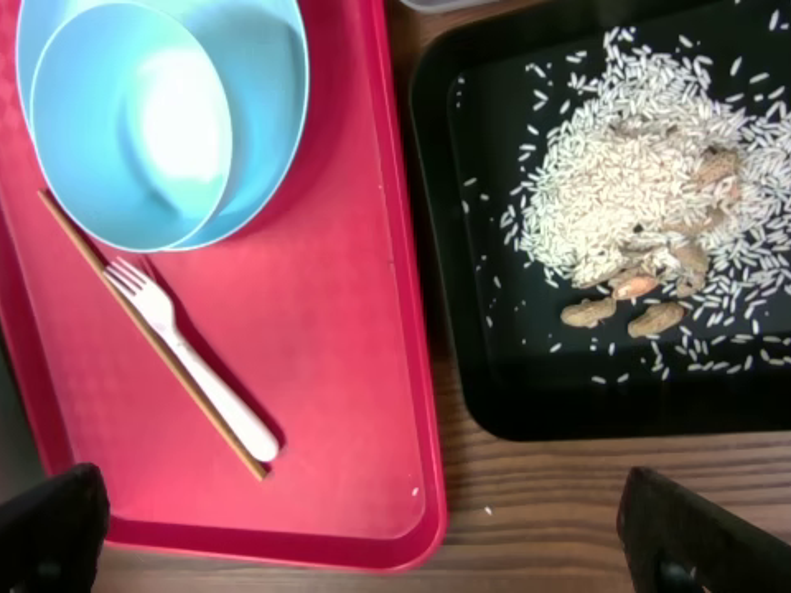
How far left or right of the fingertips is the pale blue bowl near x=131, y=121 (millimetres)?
138 millimetres left, roughly.
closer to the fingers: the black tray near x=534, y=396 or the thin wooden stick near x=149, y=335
The answer is the black tray.
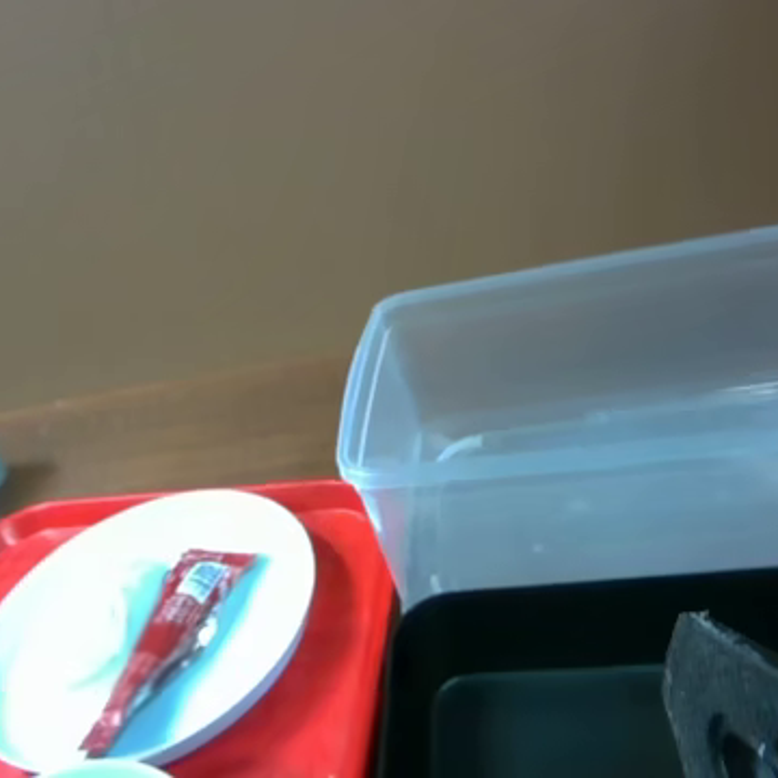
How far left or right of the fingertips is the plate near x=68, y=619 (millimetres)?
148 millimetres left, roughly.
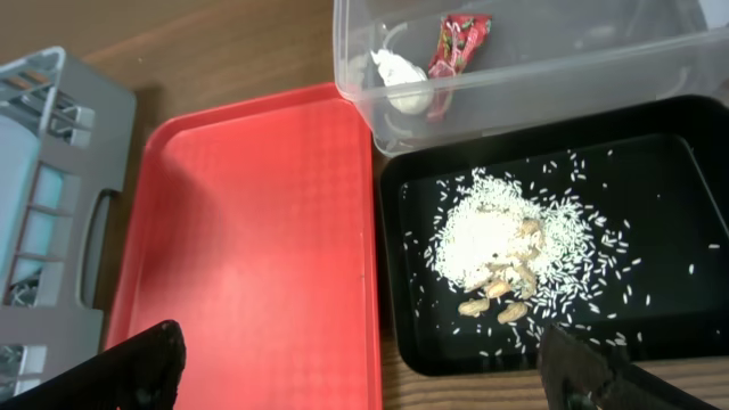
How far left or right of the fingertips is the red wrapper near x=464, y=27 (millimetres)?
107 millimetres right, roughly.
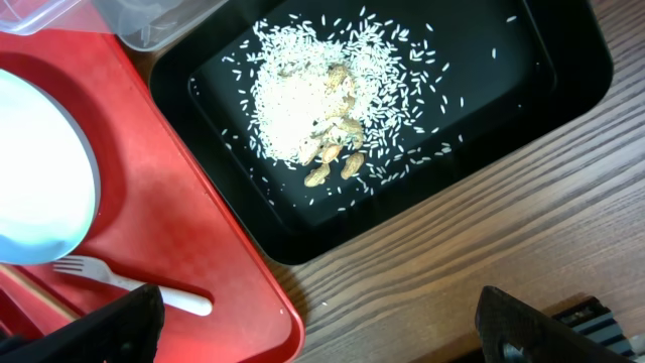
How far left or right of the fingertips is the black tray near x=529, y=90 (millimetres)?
159 millimetres right, roughly.
